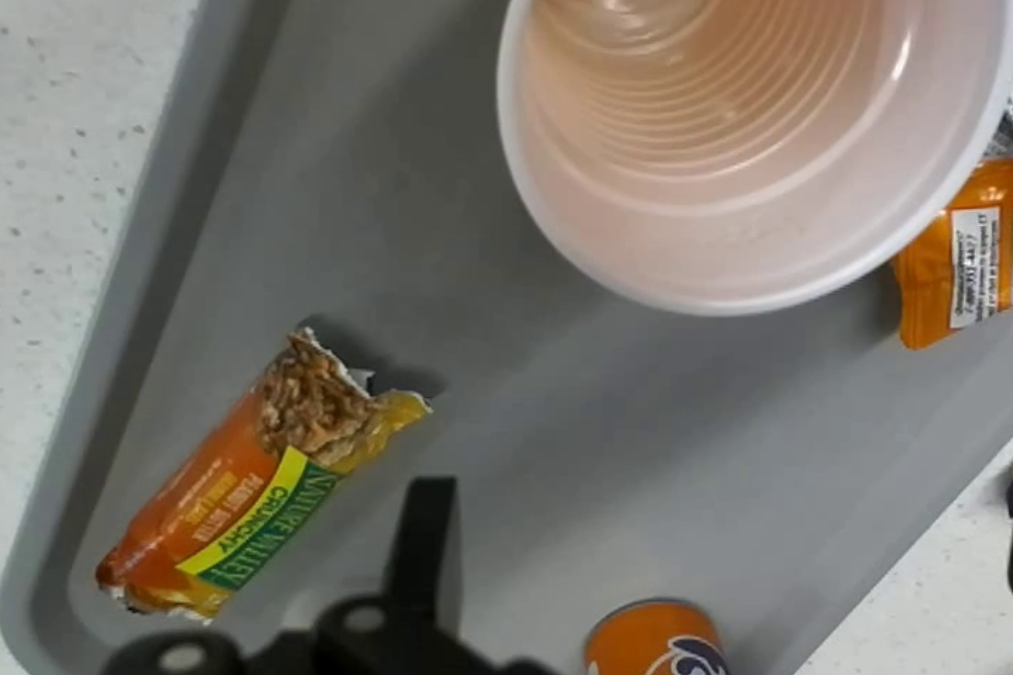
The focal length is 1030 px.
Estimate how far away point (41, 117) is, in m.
0.285
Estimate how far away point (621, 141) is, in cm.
25.1
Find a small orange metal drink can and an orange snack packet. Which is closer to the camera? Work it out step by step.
Small orange metal drink can: pixel (656, 671), depth ≈ 38.9 cm
Orange snack packet: pixel (305, 427), depth ≈ 32.3 cm
Depths: 32.3 < 38.9
Closer to the camera: orange snack packet
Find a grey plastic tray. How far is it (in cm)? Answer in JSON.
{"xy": [713, 462], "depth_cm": 38.6}
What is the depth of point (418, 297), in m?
0.329
